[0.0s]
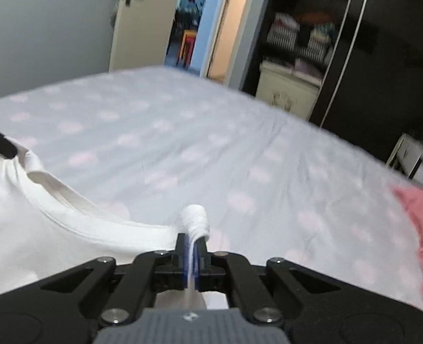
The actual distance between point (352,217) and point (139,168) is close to 57 centimetres.
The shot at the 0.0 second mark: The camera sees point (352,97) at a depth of 177 centimetres.
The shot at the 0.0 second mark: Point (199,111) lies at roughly 94 centimetres from the camera.
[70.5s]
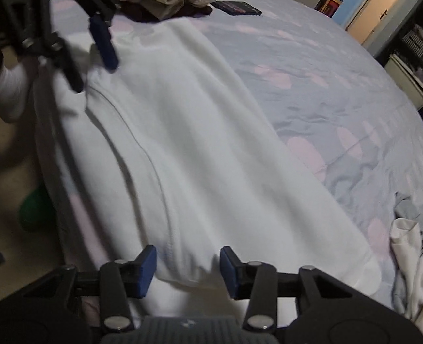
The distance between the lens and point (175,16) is 42 centimetres.
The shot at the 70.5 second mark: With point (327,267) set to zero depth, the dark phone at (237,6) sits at 40 centimetres.
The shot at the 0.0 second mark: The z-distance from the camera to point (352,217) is 63 centimetres.
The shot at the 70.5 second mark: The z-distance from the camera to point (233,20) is 52 centimetres.
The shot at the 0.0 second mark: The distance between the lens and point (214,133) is 82 centimetres.
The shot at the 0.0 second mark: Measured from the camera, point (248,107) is 116 centimetres away.
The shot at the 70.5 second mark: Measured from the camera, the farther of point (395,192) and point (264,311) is point (395,192).
